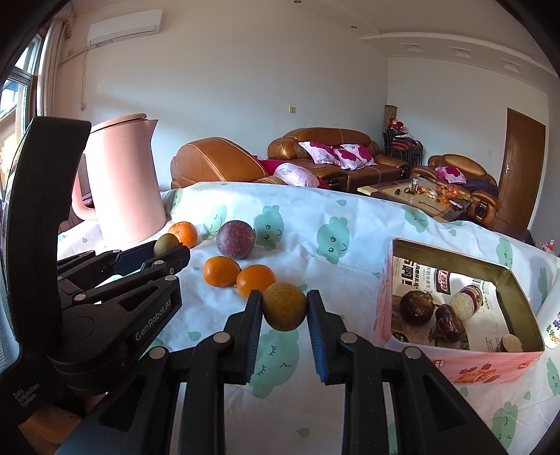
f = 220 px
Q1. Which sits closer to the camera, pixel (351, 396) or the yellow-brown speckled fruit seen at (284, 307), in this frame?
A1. pixel (351, 396)

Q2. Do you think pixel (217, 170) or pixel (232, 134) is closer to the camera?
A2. pixel (217, 170)

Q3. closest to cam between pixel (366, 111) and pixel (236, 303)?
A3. pixel (236, 303)

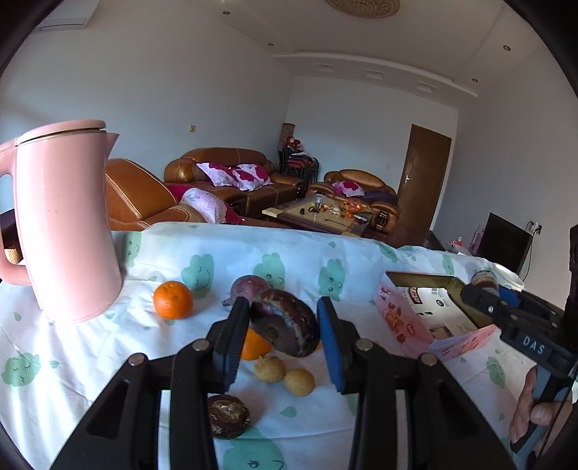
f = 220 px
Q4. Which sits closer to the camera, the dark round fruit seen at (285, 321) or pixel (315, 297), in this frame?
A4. the dark round fruit seen at (285, 321)

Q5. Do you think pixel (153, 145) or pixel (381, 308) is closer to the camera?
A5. pixel (381, 308)

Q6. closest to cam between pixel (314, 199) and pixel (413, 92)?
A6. pixel (314, 199)

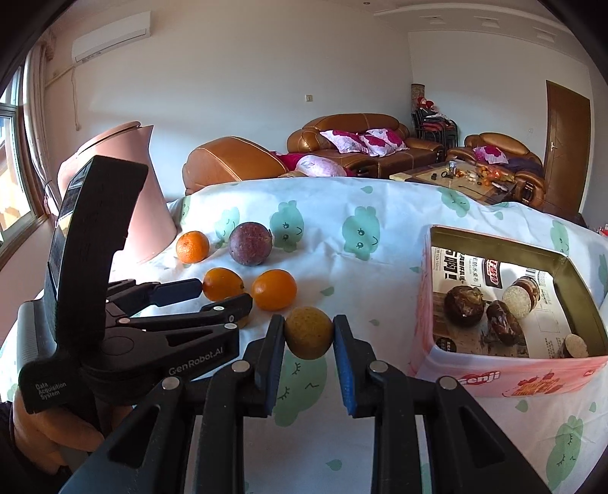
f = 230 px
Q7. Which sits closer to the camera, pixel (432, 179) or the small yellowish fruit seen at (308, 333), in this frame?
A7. the small yellowish fruit seen at (308, 333)

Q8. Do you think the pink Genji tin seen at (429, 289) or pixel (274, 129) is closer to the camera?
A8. the pink Genji tin seen at (429, 289)

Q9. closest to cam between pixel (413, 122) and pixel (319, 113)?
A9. pixel (319, 113)

